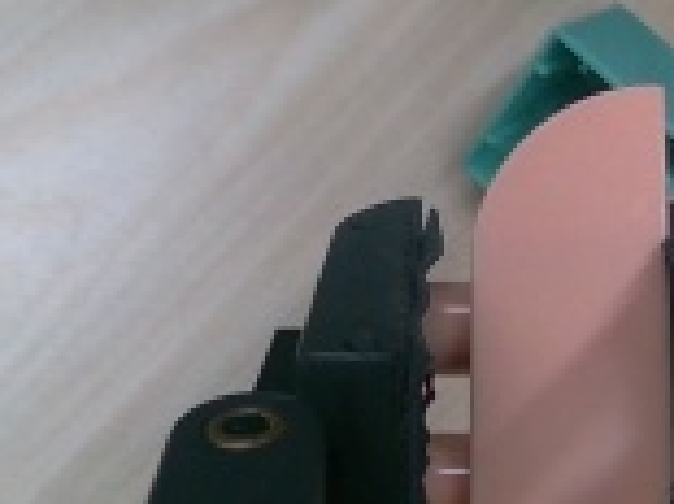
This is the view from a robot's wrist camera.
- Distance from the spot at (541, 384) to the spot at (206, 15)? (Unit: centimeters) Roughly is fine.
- approximately 12 centimeters
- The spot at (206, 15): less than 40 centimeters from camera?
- yes
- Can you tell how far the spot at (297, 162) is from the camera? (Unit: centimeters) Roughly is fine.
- approximately 18 centimeters
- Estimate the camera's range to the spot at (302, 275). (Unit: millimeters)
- approximately 173 millimeters
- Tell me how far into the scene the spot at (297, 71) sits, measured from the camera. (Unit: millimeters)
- approximately 183 millimeters
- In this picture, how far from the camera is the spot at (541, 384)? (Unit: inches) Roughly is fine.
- approximately 4 inches
